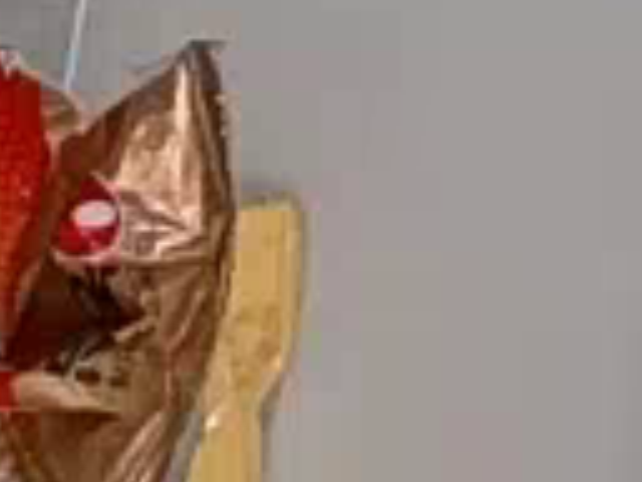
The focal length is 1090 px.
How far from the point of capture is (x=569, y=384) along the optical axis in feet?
1.00

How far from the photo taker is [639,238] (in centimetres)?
30.7

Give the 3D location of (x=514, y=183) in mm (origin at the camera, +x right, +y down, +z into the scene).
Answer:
(57, -16, 328)

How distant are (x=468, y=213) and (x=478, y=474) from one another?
0.08 m

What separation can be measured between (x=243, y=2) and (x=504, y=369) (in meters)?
0.16

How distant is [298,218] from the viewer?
35.1 cm

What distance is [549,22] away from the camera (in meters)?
0.34

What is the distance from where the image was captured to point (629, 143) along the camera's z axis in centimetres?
31.5

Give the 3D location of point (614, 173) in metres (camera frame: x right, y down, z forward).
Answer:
(0.083, -0.019, 0.315)

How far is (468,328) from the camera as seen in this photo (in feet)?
1.06

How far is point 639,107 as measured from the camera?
12.45 inches

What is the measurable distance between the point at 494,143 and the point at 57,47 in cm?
18.1

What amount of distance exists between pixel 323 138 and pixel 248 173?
0.096 ft

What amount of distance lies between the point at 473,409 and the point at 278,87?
0.13 m

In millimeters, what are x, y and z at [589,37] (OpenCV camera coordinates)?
(79, -59, 329)

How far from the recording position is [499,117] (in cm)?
33.6

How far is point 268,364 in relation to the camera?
335 mm
